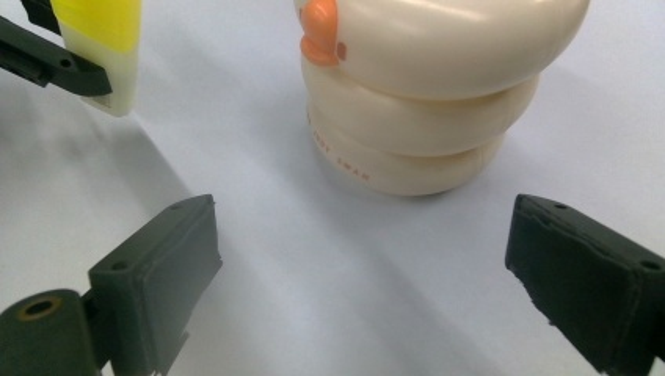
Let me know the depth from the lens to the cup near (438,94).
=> 11.1 cm
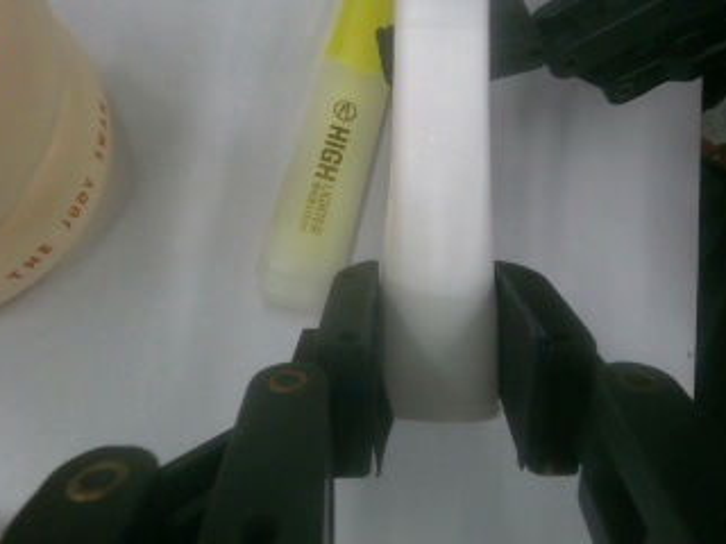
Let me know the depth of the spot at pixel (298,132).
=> 16.8 cm
